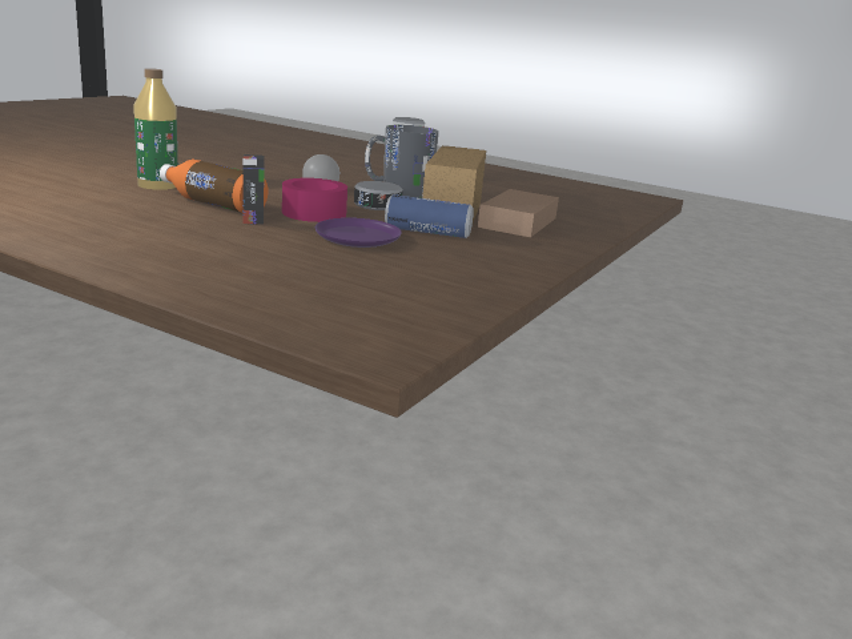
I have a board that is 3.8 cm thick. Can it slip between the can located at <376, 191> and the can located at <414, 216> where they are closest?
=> yes
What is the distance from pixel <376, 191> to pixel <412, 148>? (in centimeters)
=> 11.4 cm
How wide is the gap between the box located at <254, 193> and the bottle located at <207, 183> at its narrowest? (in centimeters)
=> 0.7 cm
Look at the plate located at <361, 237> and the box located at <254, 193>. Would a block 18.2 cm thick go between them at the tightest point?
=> no
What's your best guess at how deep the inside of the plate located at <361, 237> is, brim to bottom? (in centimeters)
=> 1.1 cm
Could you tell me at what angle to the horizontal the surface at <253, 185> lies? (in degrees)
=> 90°
